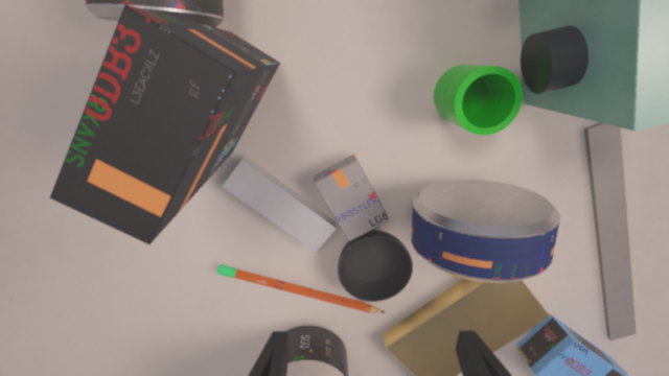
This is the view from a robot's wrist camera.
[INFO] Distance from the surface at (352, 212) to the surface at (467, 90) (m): 0.111
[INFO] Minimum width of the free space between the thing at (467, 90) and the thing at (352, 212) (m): 0.063
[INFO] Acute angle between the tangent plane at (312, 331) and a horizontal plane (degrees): 90
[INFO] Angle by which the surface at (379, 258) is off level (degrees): 0
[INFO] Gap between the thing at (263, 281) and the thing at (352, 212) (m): 0.055
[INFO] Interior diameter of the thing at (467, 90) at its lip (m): 0.030
